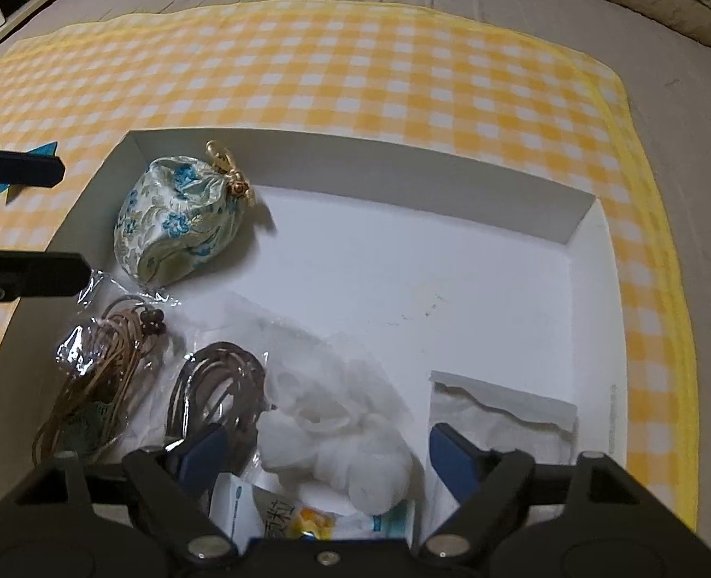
Q: Estimate depth: the white box @ (591, 234). Give it in centimeters.
A: Approximately 21.5 centimetres
Q: Of the surface at (221, 238) and the checked cloth @ (323, 59), is the latter farther from the camera? True or false?
A: True
Q: the surface at (399, 495) further than 33 centimetres from cam
True or false?
A: False
Q: I'd like to know the distance between the white box @ (591, 234) and the checked cloth @ (323, 59). Give it in centimeters.
A: Approximately 29.2 centimetres
Q: What distance is there between the surface at (302, 492) and the surface at (362, 51)? Give it in centimeters.
A: Approximately 38.7 centimetres
